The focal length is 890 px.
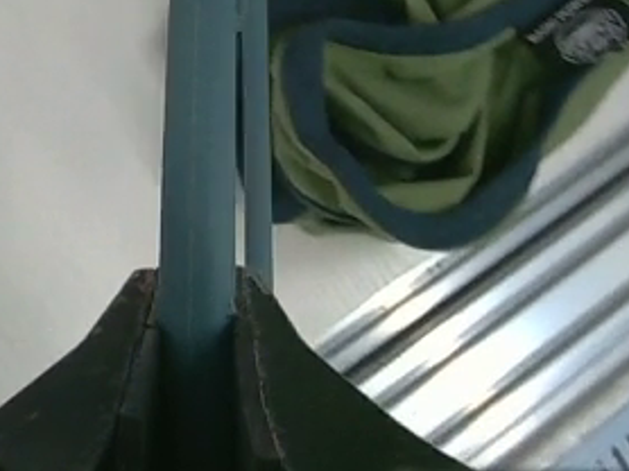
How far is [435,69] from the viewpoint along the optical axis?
1.224 ft

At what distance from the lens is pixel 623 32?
0.374 metres

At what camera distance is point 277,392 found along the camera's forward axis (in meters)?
0.091

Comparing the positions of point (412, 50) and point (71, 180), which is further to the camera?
point (71, 180)

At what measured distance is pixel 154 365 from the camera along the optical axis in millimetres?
102

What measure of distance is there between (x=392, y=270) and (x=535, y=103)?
108mm

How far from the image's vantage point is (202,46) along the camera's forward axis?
12.5 centimetres

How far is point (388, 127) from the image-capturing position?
14.52 inches

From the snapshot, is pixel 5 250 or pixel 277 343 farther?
pixel 5 250

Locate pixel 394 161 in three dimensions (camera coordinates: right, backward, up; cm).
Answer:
(3.3, -37.7, 3.1)

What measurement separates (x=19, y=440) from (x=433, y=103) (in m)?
0.319

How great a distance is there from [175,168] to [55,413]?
0.150 feet

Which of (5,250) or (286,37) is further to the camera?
(5,250)

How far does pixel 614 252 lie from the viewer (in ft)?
1.611

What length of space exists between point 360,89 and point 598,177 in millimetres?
183

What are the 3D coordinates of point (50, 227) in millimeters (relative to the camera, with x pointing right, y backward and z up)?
(-121, -394, 3)

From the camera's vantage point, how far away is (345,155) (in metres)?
0.351

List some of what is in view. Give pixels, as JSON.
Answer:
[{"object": "hanger", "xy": [207, 32]}]
